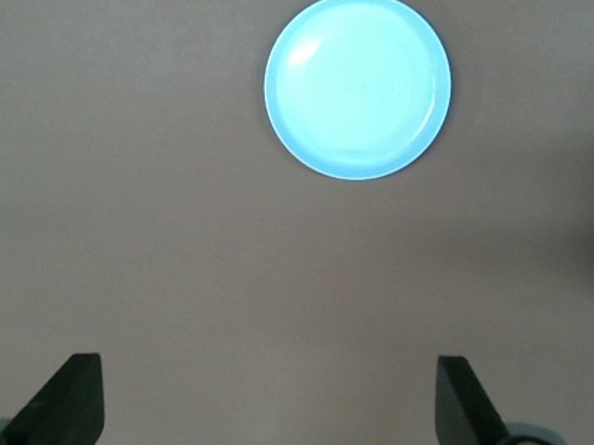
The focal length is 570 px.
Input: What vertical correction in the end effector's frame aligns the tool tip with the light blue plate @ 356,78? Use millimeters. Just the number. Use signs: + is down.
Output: -122
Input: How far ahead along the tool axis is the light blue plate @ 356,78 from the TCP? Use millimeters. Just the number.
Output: 424
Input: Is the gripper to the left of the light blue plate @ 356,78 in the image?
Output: yes
